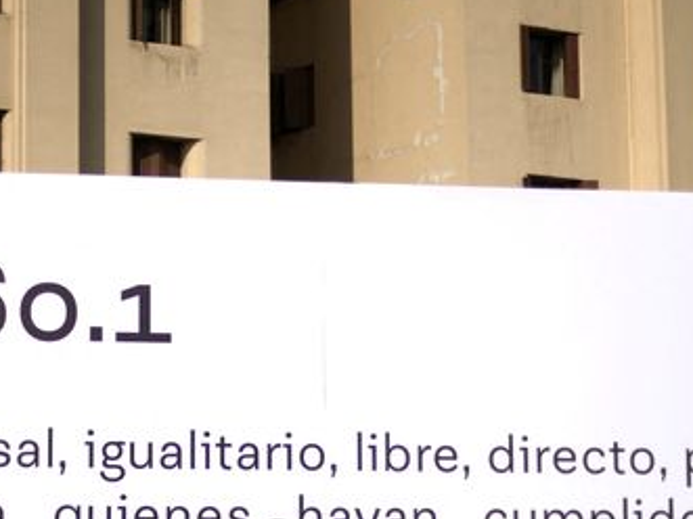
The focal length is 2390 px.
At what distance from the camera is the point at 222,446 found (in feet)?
39.6

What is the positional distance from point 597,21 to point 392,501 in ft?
73.1

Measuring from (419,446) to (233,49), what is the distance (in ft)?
62.3

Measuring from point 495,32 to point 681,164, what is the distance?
340 centimetres

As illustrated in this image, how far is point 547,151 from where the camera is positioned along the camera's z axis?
3297 cm

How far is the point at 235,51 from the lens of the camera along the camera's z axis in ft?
101

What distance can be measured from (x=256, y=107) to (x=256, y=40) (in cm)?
90

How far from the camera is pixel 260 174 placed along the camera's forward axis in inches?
1207

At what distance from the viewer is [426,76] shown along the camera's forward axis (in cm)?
3275

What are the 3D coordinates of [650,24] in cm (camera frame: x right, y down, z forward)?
(425, -331, 3384)

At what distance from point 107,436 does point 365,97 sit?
22.1 m

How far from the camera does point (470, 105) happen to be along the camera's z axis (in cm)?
3212

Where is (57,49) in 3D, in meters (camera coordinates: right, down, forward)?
(-3.53, -2.58, 29.09)

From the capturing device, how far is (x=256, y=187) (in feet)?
40.5

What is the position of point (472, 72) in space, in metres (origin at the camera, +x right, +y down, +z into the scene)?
(1.68, -2.52, 32.25)

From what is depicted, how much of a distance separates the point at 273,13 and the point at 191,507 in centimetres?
2438

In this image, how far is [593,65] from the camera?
110ft

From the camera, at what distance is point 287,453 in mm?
12149
